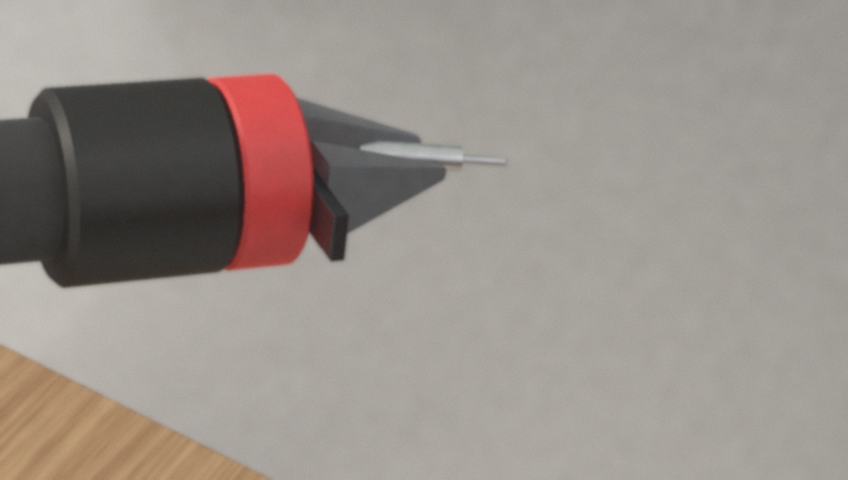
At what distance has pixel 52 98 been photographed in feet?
2.52

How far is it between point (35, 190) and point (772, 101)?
6.852ft

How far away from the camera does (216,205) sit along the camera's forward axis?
0.77m

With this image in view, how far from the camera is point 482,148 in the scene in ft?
8.88

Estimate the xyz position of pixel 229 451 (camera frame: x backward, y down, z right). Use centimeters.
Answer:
(-237.6, 23.2, -21.4)

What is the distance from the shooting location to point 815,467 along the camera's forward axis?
234.1cm

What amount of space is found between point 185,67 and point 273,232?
2071mm

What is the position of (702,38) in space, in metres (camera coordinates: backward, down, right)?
(-2.845, -0.265, 0.366)

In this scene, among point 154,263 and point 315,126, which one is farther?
point 315,126

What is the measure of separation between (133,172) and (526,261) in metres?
1.82

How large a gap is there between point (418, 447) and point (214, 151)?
162.6cm

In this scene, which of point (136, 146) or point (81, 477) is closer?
point (136, 146)

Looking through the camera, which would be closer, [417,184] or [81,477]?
[417,184]

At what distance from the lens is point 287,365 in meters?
2.46

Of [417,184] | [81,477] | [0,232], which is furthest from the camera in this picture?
[81,477]

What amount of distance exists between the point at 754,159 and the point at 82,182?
78.87 inches

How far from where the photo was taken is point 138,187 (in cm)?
75.9

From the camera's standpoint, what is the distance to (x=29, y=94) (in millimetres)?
2799

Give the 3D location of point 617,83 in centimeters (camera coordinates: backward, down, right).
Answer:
(-278.7, -20.2, 24.9)

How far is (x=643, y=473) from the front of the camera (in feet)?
7.68

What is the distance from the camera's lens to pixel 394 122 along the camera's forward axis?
2745 mm

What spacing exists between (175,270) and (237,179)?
0.140 feet

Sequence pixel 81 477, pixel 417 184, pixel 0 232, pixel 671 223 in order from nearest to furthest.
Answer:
pixel 0 232, pixel 417 184, pixel 81 477, pixel 671 223
